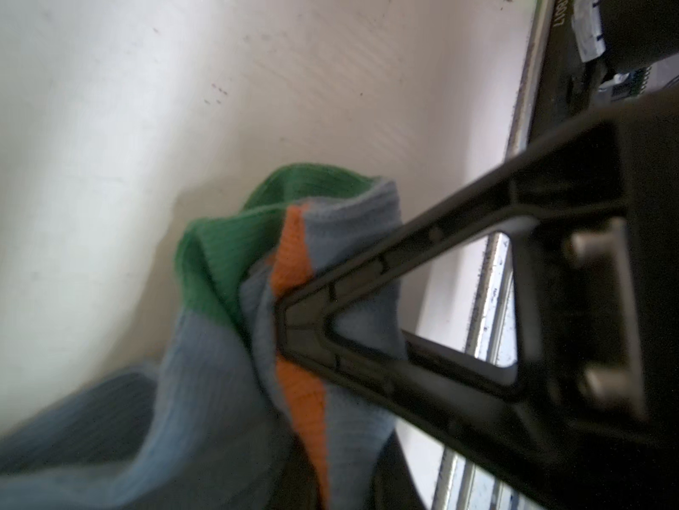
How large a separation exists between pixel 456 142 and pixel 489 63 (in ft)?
0.160

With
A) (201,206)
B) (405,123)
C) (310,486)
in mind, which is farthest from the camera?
(405,123)

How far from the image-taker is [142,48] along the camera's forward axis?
7.3 centimetres

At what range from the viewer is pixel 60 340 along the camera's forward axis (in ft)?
0.224

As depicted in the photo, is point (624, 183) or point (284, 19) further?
point (284, 19)

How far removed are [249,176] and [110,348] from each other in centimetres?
5.6

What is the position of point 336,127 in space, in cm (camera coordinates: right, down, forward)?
(-0.1, -4.3, 10.2)

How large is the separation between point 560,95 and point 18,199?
239 mm

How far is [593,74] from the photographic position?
0.172 m

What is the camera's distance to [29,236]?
64 millimetres

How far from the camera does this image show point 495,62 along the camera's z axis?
0.485 ft

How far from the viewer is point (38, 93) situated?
0.064 metres

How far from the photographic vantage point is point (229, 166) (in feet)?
0.278

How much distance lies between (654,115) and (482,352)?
131 mm

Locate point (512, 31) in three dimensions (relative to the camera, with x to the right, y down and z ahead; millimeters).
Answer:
(96, -116, 154)

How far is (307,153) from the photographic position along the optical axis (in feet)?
0.319

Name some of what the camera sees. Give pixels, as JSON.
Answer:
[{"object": "grey-blue sock", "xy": [213, 375]}]

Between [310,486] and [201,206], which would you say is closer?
[310,486]
